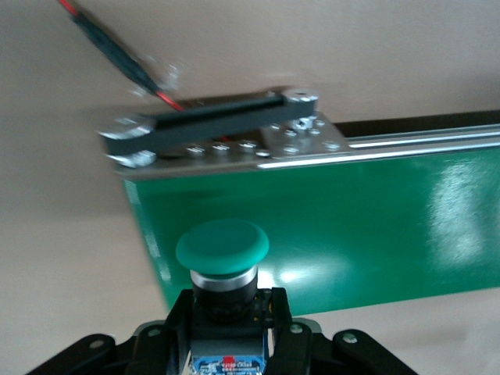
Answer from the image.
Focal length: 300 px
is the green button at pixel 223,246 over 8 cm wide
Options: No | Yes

No

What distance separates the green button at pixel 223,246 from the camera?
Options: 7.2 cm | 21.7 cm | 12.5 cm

12.5 cm

